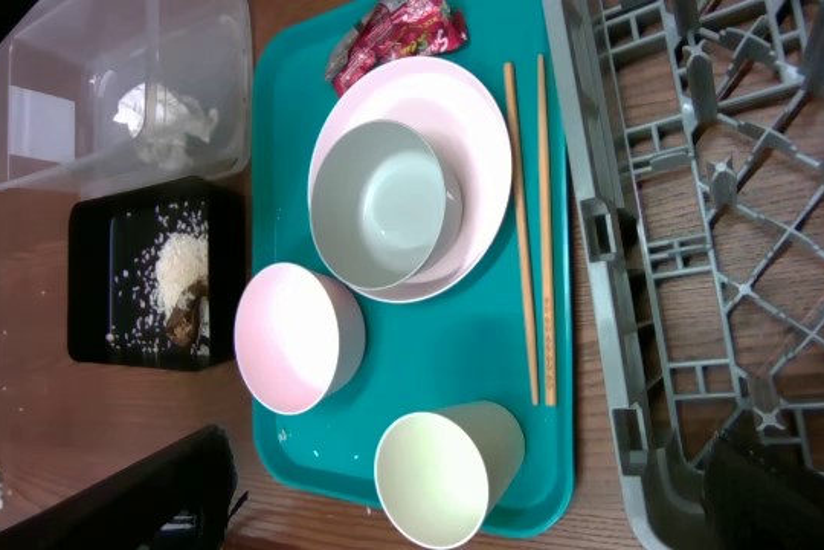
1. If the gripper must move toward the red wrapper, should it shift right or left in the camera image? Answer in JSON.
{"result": "left"}
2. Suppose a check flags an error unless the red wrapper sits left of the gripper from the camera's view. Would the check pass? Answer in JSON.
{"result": "yes"}
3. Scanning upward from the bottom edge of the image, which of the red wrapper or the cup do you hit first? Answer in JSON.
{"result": "the cup"}
